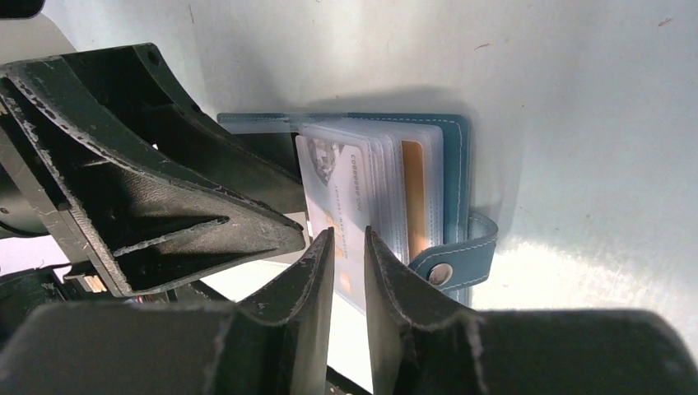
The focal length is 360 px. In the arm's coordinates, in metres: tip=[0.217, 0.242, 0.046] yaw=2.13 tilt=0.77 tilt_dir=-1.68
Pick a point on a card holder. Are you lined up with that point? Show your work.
Card holder: at (454, 263)
Spot straight below the gripper: (393, 206)
Gap right in the image ≈ 0.045 m
Gap up in the image ≈ 0.004 m
Image right, in the arm's axes = (cos(yaw), sin(yaw)) = (cos(2.13), sin(2.13)) = (-0.531, 0.848)
Image up, in the arm's axes = (-sin(yaw), cos(yaw)) = (-0.848, -0.531)
Move = gap right × image right + gap up × image up = 0.045 × (-0.531, 0.848) + 0.004 × (-0.848, -0.531) = (-0.027, 0.036) m
Target = tip + move = (0.217, 0.242) + (-0.027, 0.036) = (0.190, 0.278) m
Distance to move = √((-0.027)² + 0.036²) = 0.045 m
Lined up (within 0.02 m)? 0.045 ≥ 0.02, so no
